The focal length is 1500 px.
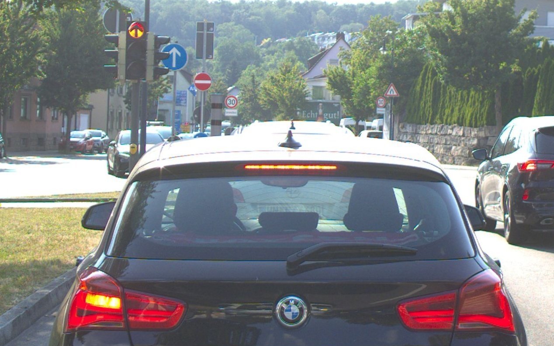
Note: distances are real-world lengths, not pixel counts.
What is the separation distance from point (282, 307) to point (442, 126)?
7127 centimetres

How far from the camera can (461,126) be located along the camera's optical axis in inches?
2812

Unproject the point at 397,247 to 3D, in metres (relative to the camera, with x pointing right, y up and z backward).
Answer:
(0.43, -0.27, -5.33)

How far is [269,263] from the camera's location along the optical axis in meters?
5.04

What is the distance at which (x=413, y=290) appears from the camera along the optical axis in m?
4.96

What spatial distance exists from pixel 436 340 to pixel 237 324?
0.67 m

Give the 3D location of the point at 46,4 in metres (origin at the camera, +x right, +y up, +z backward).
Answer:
(-2.78, 2.01, -17.98)

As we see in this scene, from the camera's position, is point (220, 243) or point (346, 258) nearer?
point (346, 258)

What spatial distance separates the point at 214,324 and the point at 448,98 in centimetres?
7174

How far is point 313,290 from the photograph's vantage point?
16.2 ft

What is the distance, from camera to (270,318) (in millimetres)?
4880

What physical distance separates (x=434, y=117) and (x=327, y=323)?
2934 inches

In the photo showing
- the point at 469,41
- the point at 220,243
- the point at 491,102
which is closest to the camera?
the point at 220,243

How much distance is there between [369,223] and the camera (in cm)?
629

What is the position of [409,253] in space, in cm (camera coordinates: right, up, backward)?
(47, -28, -531)

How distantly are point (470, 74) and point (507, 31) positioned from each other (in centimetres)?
233

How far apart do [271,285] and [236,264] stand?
0.20 meters

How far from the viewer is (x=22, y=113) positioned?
256ft

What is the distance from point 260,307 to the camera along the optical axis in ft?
16.1

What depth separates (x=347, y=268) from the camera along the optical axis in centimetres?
496

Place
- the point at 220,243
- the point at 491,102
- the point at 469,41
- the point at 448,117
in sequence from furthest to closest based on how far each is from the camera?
1. the point at 448,117
2. the point at 491,102
3. the point at 469,41
4. the point at 220,243

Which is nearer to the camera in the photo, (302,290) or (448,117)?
(302,290)

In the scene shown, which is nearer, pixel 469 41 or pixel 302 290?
pixel 302 290
